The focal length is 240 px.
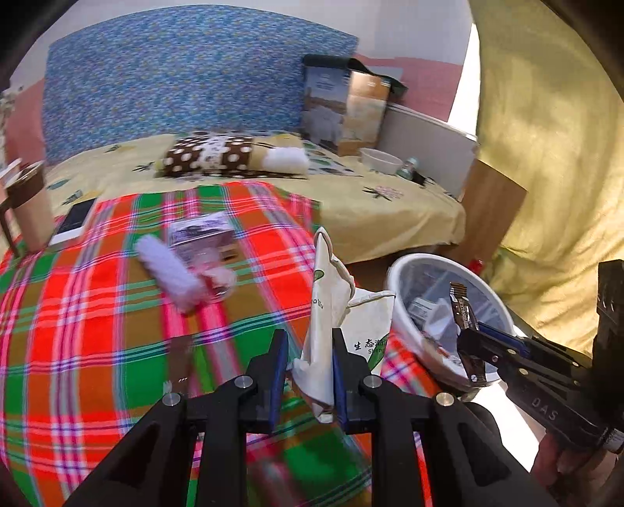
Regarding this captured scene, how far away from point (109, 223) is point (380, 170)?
3.635 ft

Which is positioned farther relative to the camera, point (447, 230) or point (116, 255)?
point (447, 230)

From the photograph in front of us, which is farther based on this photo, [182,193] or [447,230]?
[447,230]

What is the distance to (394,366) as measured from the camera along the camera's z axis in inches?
8.03

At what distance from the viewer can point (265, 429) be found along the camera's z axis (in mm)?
66

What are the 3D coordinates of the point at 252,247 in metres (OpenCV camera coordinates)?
(-0.070, -0.033, 0.291)

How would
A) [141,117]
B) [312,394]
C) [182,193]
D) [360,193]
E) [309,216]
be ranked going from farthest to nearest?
1. [141,117]
2. [360,193]
3. [309,216]
4. [182,193]
5. [312,394]

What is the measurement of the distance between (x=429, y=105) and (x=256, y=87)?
963 millimetres

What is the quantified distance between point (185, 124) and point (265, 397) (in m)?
1.423

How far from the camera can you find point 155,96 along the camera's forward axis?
31.10 inches

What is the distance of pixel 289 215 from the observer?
375mm

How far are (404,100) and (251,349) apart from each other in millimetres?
1521

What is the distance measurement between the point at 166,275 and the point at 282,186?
53.8 centimetres

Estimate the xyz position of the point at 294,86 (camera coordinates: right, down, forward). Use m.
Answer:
(-0.089, -1.128, 1.126)

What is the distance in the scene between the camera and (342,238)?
0.675 metres

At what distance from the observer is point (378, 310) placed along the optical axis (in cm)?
14.0

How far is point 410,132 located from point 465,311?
128.1 cm

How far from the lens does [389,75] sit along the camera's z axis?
1.061m

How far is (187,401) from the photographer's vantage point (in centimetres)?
6.8

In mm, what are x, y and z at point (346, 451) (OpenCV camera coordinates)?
(27, 130, 139)

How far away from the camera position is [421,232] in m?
0.832

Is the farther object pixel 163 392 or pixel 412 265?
pixel 412 265

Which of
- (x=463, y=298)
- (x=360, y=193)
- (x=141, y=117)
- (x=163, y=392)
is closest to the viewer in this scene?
(x=163, y=392)
